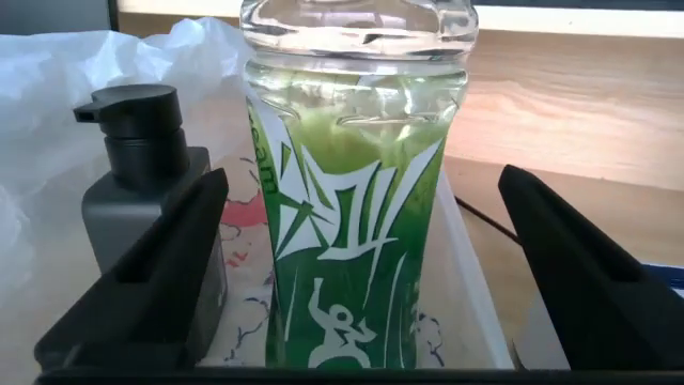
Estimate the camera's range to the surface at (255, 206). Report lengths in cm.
29.3

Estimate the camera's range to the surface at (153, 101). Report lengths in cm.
13.8

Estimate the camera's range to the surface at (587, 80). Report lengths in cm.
38.4

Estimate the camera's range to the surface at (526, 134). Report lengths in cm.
42.8

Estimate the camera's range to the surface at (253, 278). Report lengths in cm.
23.6

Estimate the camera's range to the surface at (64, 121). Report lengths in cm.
14.2

